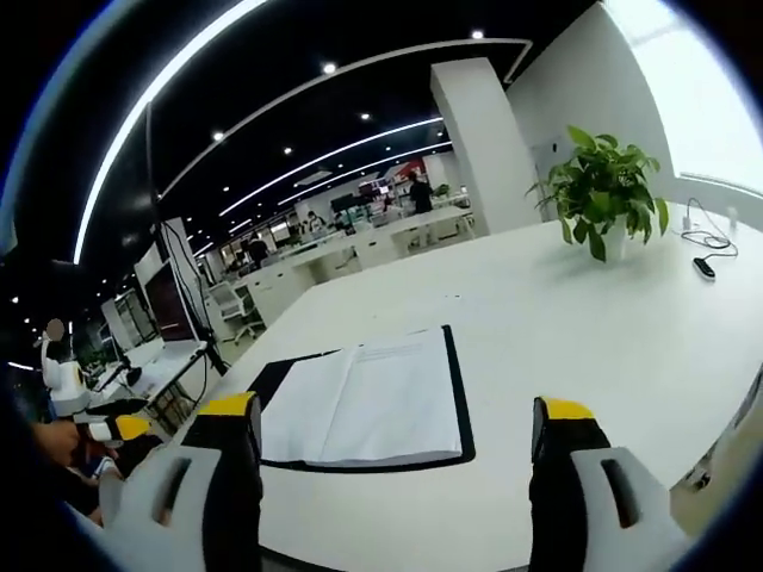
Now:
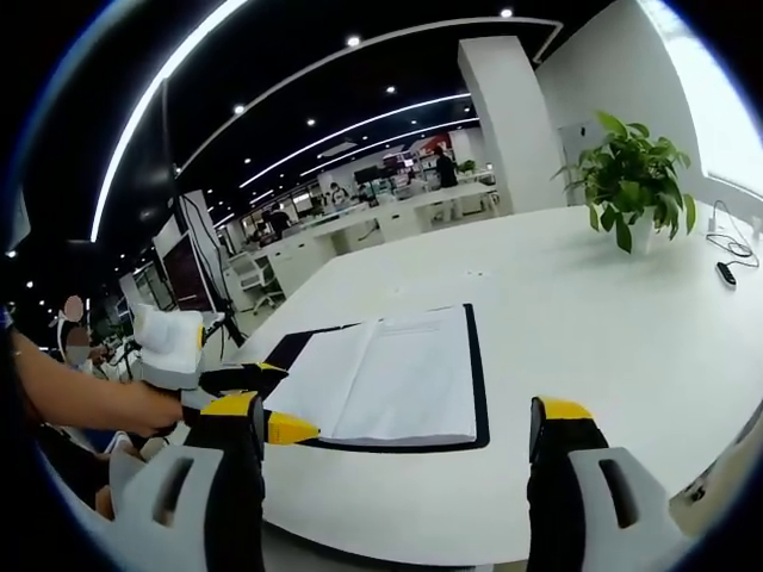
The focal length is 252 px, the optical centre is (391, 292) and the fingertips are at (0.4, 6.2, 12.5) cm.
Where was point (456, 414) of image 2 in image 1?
[441, 432]
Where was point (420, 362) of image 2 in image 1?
[401, 384]
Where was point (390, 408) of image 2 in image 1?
[375, 429]
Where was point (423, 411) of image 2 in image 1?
[408, 430]
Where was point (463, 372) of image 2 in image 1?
[444, 391]
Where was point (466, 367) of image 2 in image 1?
[447, 386]
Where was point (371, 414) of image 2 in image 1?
[356, 436]
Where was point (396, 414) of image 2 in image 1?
[381, 434]
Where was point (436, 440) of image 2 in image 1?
[422, 457]
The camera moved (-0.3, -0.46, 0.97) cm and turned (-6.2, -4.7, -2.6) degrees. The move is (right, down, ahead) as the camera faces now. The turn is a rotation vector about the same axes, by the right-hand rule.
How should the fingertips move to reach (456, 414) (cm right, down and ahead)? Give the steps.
Match in image 1: (441, 432)
Lens distortion: too large to triangulate
Depth ≈ 26.9 cm
Right of the camera ≈ 7.8 cm
Down from the camera ≈ 14.7 cm
Offset = (right, down, depth) − fingertips = (7.8, 14.7, 26.9) − (0.4, 6.2, 12.5) = (7.4, 8.5, 14.4) cm
Would the fingertips close on that exact spot? no
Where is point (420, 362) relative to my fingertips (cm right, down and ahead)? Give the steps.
Match in image 1: (401, 384)
Lens distortion: small
Corrected for the turn = (401, 384) rotated by (6.2, 4.7, 2.6) degrees = (418, 355)
Disparity in y = 355 − 362 = -7 px, too small to triangulate
Depth ≈ 38.3 cm
Right of the camera ≈ 4.5 cm
Down from the camera ≈ 11.1 cm
Offset = (right, down, depth) − fingertips = (4.5, 11.1, 38.3) − (0.4, 6.2, 12.5) = (4.1, 4.9, 25.8) cm
Would the fingertips close on that exact spot? no
